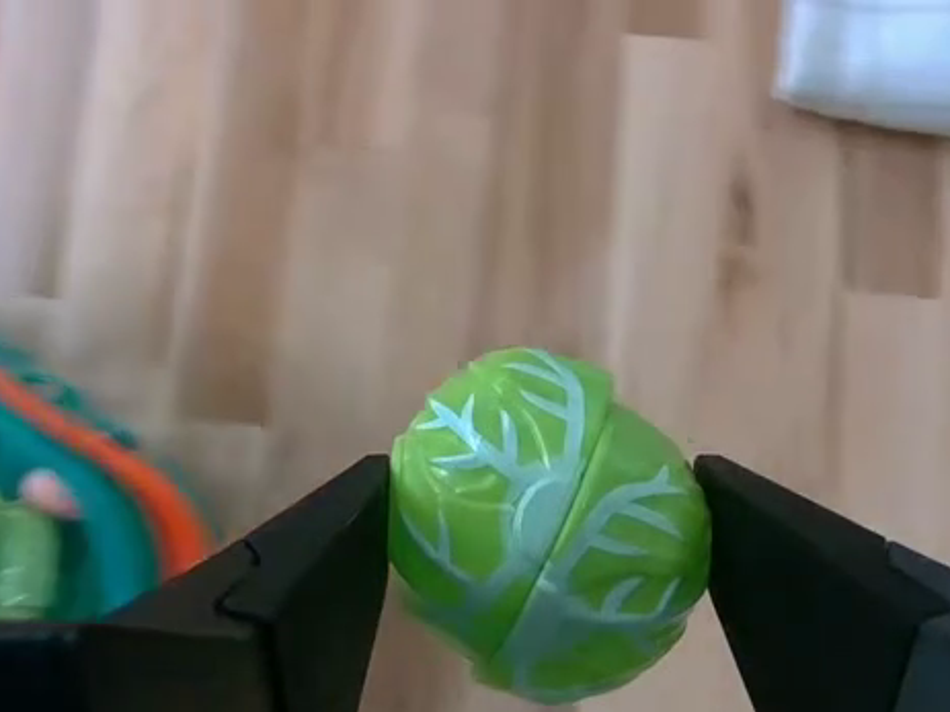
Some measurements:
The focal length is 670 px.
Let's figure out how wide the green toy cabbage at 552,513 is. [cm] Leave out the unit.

4.8

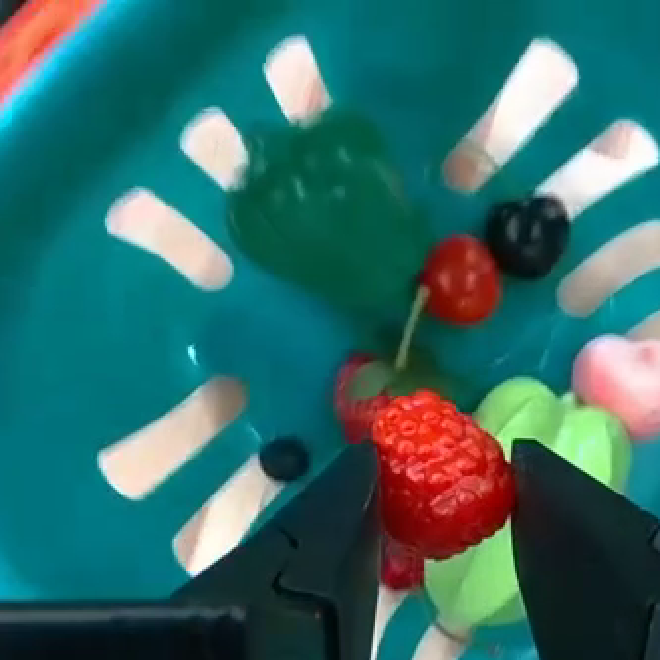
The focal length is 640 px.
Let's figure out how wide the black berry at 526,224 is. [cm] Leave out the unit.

2.4

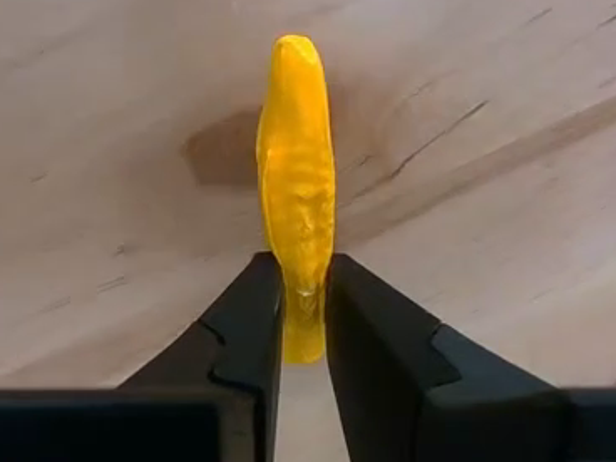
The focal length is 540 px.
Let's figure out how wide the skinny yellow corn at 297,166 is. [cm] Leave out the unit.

1.4

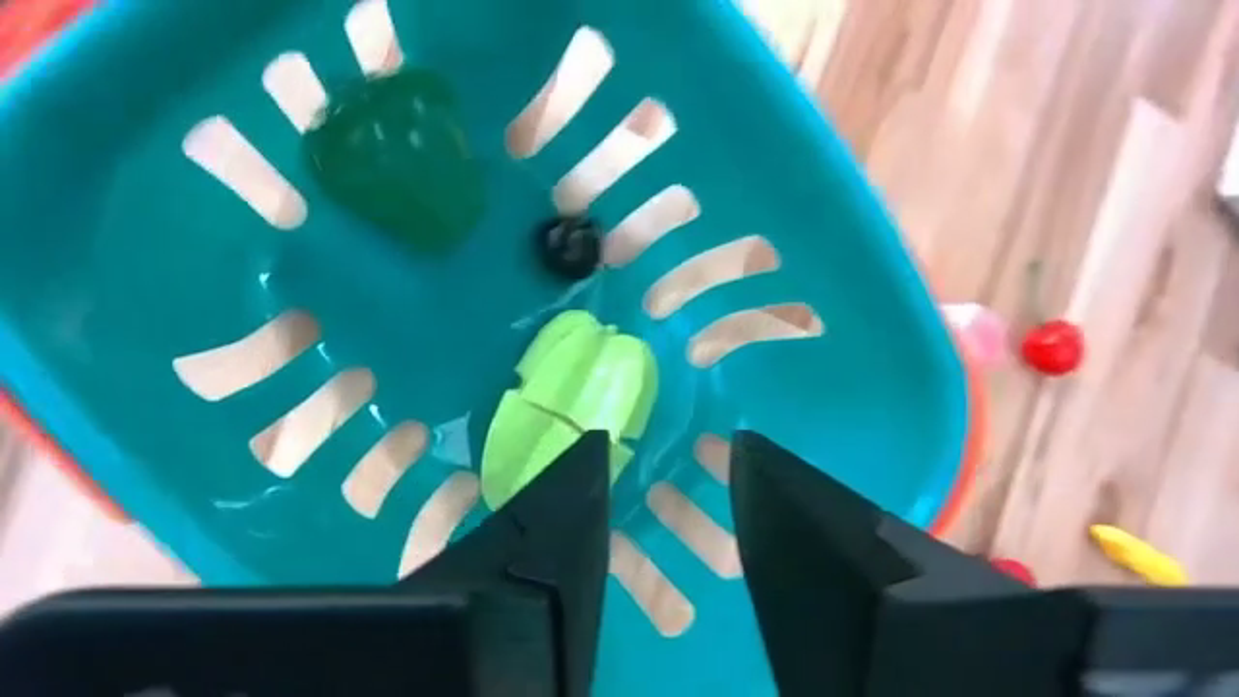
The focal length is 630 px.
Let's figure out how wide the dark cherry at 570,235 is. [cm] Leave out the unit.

2.3

